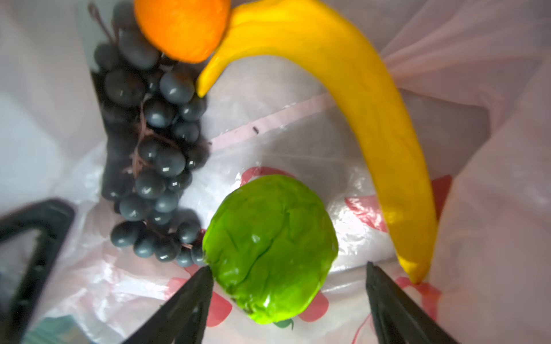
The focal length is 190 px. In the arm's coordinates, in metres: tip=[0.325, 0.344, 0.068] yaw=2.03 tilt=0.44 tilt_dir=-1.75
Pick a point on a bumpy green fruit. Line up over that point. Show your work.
Bumpy green fruit: pixel (270, 247)
Spot straight below the gripper: (285, 276)
Gap right in the image ~ -0.006 m
Gap up in the image ~ 0.014 m
Image right, in the arm's axes = (cos(yaw), sin(yaw)) = (cos(2.03), sin(2.03)) = (-0.443, 0.896)
Image up, in the arm's axes = (-sin(yaw), cos(yaw)) = (-0.896, -0.443)
Move = gap right * image right + gap up * image up = -0.006 * (-0.443, 0.896) + 0.014 * (-0.896, -0.443) = (-0.010, -0.012) m
Goal = tip + move = (0.325, 0.344) + (-0.010, -0.012) = (0.315, 0.332) m
Length of the move = sqrt((-0.010)**2 + (-0.012)**2) = 0.016 m
Lined up to begin with (within 0.02 m)? 0.016 < 0.02, so yes
